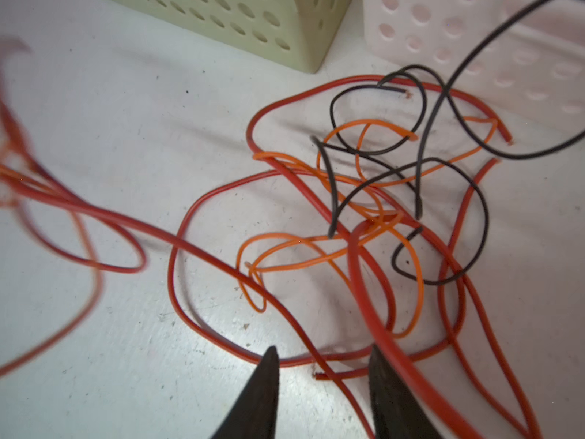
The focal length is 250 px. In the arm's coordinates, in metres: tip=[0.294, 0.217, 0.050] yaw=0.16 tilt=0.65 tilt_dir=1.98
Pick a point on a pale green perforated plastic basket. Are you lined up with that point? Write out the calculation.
Pale green perforated plastic basket: pixel (286, 31)
Spot straight below the gripper: (330, 330)
Gap right in the picture ≈ -0.015 m
Gap up in the picture ≈ 0.137 m
Picture right, in the arm's axes = (cos(yaw), sin(yaw)) = (cos(0.16), sin(0.16)) = (0.987, 0.159)
Picture up, in the arm's axes = (-sin(yaw), cos(yaw)) = (-0.159, 0.987)
Move = gap right * picture right + gap up * picture up = -0.015 * (0.987, 0.159) + 0.137 * (-0.159, 0.987) = (-0.037, 0.133) m
Target = tip + move = (0.294, 0.217) + (-0.037, 0.133) = (0.257, 0.350) m
Length of the move = sqrt((-0.037)^2 + 0.133^2) = 0.138 m
Lined up (within 0.02 m)? 0.138 >= 0.02, so no
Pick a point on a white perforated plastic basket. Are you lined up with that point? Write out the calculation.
White perforated plastic basket: pixel (551, 72)
Spot straight below the gripper: (330, 330)
Gap right in the picture ≈ 0.092 m
Gap up in the picture ≈ 0.102 m
Picture right, in the arm's axes = (cos(yaw), sin(yaw)) = (cos(0.16), sin(0.16)) = (0.987, 0.159)
Picture up, in the arm's axes = (-sin(yaw), cos(yaw)) = (-0.159, 0.987)
Move = gap right * picture right + gap up * picture up = 0.092 * (0.987, 0.159) + 0.102 * (-0.159, 0.987) = (0.075, 0.115) m
Target = tip + move = (0.294, 0.217) + (0.075, 0.115) = (0.369, 0.332) m
Length of the move = sqrt(0.075^2 + 0.115^2) = 0.137 m
Lined up (within 0.02 m)? 0.137 >= 0.02, so no
